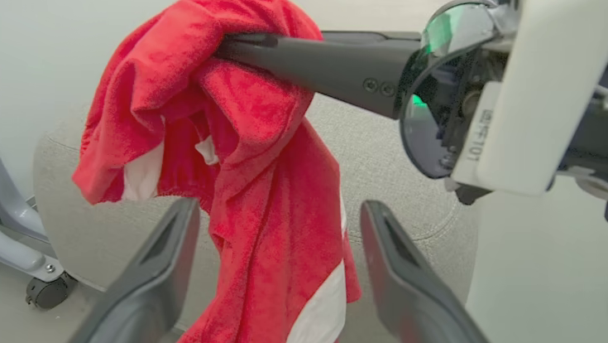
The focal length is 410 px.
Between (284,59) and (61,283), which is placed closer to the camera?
(284,59)

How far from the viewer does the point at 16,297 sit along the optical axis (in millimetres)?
653

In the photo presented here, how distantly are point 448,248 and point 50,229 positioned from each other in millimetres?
500

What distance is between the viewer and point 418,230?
0.368 meters

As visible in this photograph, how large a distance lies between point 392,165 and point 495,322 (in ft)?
1.398

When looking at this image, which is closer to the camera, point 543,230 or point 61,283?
point 61,283

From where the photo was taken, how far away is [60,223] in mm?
499

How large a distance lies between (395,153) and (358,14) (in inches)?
20.79

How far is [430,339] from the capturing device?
6.8 cm

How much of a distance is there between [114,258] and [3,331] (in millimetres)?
327

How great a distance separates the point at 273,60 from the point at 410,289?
114 mm

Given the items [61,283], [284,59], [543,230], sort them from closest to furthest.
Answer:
[284,59] → [61,283] → [543,230]

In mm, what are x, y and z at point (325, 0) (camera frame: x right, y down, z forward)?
(49, -389, 946)

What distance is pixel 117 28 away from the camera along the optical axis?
889mm

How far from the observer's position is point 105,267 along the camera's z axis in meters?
0.493

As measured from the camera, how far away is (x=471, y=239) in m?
0.405

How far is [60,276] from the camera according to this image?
64.3 centimetres

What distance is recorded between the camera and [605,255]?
80.8cm

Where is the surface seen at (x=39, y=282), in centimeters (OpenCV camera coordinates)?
(-44.1, 18.6, 62.8)

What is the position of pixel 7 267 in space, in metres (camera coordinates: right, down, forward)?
(-0.560, 0.180, 0.706)

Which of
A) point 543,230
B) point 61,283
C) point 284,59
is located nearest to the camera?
point 284,59

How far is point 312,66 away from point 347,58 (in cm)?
1.4
